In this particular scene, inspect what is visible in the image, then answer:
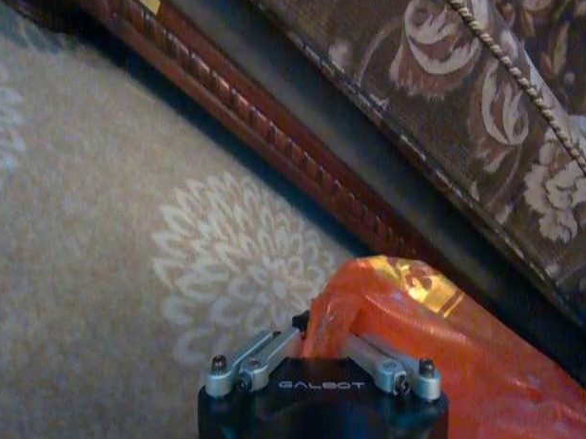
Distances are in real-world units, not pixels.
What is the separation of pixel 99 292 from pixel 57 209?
3.91 inches

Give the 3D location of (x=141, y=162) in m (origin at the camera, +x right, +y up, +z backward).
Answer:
(-0.249, 0.070, -0.509)

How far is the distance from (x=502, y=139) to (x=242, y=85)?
460 mm

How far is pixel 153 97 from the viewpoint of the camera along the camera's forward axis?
62.0 centimetres

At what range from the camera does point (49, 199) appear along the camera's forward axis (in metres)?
0.381

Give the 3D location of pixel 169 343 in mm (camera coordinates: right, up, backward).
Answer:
(-151, -115, -380)

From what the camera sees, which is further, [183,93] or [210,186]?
[183,93]

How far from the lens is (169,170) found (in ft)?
1.769

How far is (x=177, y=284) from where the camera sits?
1.410 ft

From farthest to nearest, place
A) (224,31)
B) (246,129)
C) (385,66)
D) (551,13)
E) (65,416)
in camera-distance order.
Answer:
1. (551,13)
2. (246,129)
3. (224,31)
4. (385,66)
5. (65,416)

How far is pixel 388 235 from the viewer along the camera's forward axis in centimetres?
70.1

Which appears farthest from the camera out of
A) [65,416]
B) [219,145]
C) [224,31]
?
[219,145]

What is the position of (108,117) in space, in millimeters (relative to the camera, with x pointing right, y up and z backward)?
(-308, 128, -517)

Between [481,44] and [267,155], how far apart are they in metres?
0.383

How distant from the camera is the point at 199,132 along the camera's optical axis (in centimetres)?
65.1

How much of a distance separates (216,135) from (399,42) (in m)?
0.402

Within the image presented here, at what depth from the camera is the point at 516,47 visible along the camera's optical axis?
0.502 metres

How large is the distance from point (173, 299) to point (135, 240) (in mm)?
82

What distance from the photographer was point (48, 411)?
27.5 cm

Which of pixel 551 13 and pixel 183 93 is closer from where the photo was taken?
pixel 183 93

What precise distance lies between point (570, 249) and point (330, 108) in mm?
544

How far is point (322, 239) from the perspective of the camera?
0.748 metres

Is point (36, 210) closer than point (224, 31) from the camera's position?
Yes
